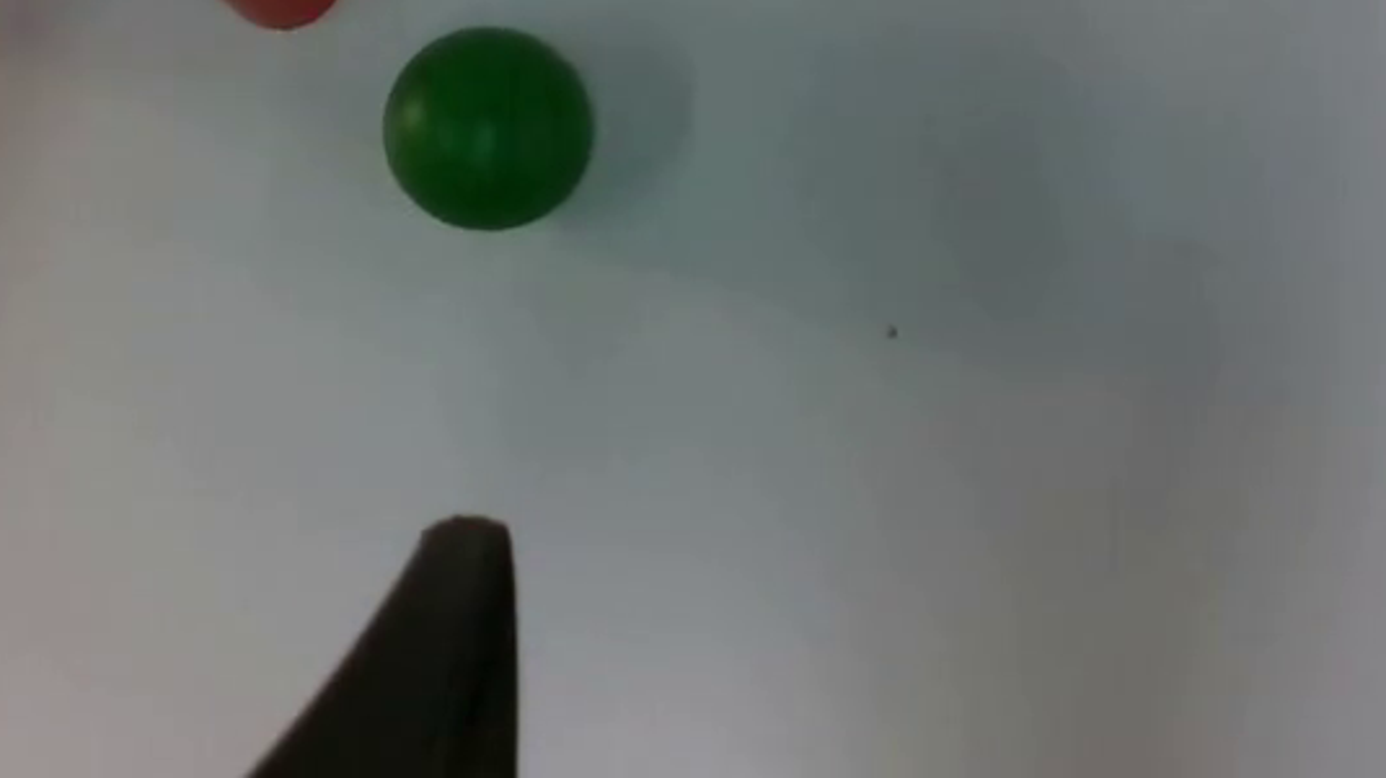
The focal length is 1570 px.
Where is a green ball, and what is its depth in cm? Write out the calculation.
Pixel: (487, 107)
Edges: (383, 129), (593, 129)
Span in the image = 593 - 383 = 210 px
Physical span ≈ 4.4 cm
Distance = focal length × physical span / span in the image = 1570 × 4.4 / 210 = 32.9 cm
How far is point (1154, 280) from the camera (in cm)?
33.5
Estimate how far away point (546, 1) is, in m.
0.362
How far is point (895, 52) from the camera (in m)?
0.351
